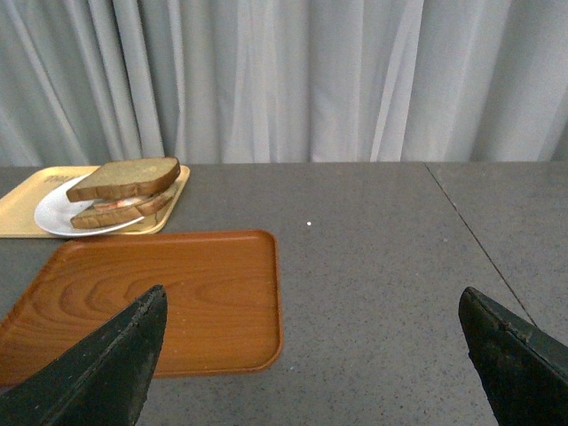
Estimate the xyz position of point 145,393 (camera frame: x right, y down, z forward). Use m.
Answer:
(-0.035, 0.044, 0.088)

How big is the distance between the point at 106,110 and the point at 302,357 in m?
0.584

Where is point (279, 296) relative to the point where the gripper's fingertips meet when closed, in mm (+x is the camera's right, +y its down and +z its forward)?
(-14, 71, 316)

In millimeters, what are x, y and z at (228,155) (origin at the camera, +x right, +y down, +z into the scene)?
(-115, -126, 728)

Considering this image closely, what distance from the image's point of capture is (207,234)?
519mm

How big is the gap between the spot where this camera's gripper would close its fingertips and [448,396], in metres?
0.299

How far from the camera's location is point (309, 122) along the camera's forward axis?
0.695 meters

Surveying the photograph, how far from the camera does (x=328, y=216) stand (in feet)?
1.862

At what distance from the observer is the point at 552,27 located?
0.578 metres

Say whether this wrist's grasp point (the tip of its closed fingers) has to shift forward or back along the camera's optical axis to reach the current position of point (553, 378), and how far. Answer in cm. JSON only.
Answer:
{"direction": "back", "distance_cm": 3.2}

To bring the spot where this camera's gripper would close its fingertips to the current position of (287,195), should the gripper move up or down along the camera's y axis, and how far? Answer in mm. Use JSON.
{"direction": "up", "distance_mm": 60}

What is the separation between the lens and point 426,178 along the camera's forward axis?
0.672 m

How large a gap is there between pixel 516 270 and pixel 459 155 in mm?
349

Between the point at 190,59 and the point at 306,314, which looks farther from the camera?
the point at 190,59

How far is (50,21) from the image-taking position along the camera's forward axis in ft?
1.982

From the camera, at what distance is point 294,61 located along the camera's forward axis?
64.0 cm

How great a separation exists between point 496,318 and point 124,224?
0.505 meters

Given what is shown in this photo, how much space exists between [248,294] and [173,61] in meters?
0.448

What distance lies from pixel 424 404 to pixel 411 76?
0.517 m

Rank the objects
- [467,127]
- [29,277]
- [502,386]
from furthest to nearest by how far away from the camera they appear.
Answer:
[467,127], [29,277], [502,386]

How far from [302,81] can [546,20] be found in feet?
1.351

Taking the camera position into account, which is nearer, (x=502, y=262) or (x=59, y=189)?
(x=502, y=262)

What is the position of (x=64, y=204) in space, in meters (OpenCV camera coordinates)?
(-0.370, -0.021, 0.590)

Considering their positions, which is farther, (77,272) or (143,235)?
(143,235)

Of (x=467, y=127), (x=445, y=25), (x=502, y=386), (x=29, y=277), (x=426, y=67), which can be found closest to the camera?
(x=502, y=386)

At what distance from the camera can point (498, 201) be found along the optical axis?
0.604 meters

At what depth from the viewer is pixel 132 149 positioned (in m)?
0.719
